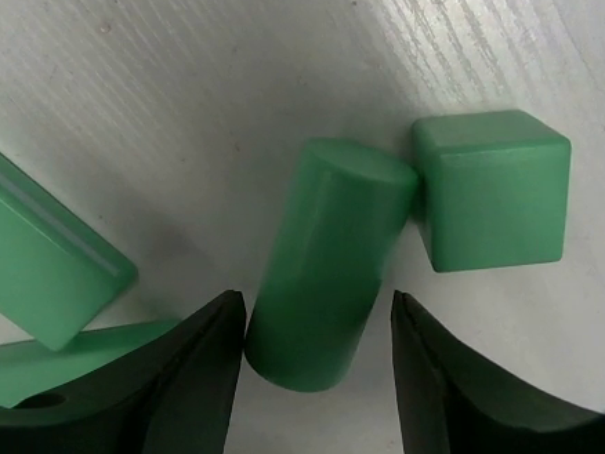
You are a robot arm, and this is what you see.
### If you rotated the image a full 360 degrees, which side of the green cube at <492, 188> would the green cylinder at <329, 264> be on, right or left?
left

### Using the usual image convention with the origin at the top-left corner, which has a smaller row index: the green cube at <492, 188> or the green cylinder at <329, 264>?
the green cube

### Which direction, left or right as seen in the image, should the green cylinder at <329, 264> be nudged to get it closer to the green cube at <492, 188>?
right

### Scanning upward from the bottom edge of the image, which of the green cube at <492, 188> or the green cylinder at <329, 264> do you hit first?
the green cylinder

